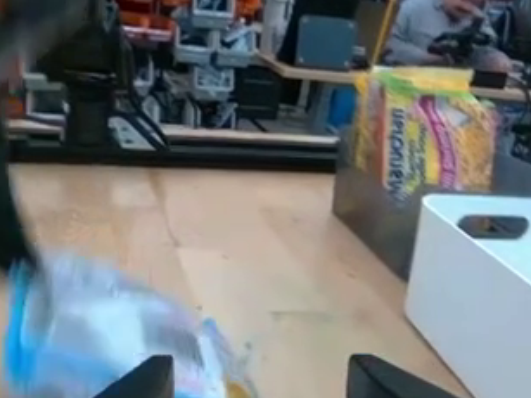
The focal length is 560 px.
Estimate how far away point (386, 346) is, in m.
0.36
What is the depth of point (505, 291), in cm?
28.8
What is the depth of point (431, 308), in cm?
35.7
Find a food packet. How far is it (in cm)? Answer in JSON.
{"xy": [428, 127], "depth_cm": 50.2}
